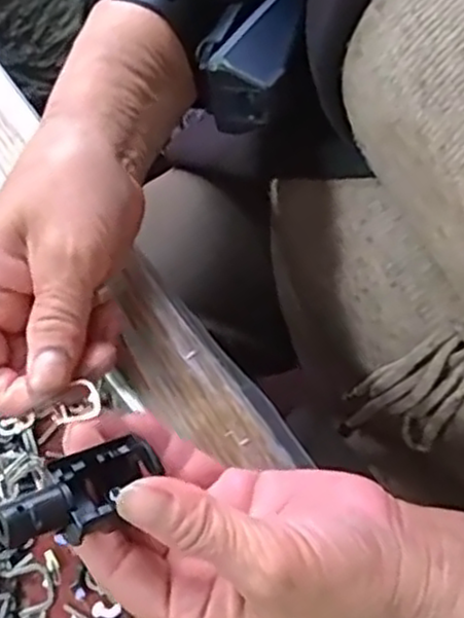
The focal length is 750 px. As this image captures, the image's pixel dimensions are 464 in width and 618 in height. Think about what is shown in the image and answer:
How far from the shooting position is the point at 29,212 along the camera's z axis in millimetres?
250

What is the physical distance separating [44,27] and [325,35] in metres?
0.368

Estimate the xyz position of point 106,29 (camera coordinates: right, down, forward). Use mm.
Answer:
(-50, -110, 294)

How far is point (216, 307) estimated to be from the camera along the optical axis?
0.462m

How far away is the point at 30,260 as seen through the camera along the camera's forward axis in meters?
0.250

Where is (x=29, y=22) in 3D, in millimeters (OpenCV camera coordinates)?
(-151, -212, 544)

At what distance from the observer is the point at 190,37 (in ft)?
1.023

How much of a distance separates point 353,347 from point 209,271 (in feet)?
0.406

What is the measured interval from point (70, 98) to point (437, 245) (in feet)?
0.460

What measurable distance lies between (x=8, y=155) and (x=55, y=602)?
202 mm

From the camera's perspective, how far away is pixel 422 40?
0.698ft

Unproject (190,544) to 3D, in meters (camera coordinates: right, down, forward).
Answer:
(-0.013, 0.070, 0.220)

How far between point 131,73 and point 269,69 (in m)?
0.055

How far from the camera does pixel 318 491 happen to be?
0.265m

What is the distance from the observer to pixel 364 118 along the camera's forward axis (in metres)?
0.245

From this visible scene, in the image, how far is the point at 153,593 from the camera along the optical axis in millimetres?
236

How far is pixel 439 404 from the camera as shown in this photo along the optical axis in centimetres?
33.6
